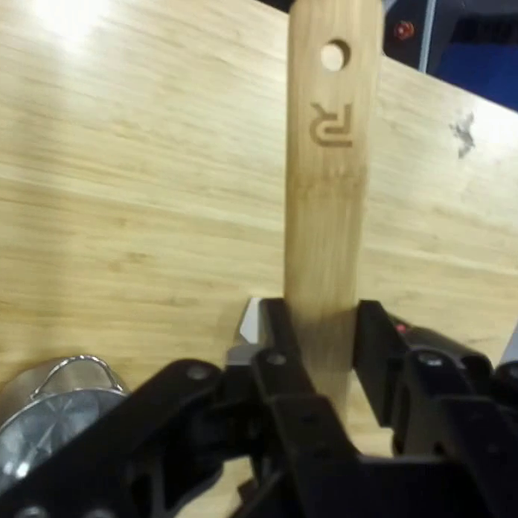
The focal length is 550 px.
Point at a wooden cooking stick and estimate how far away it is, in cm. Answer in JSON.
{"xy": [334, 24], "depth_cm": 14.0}
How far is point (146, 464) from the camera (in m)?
0.097
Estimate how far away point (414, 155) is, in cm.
48.8
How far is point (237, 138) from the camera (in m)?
0.405
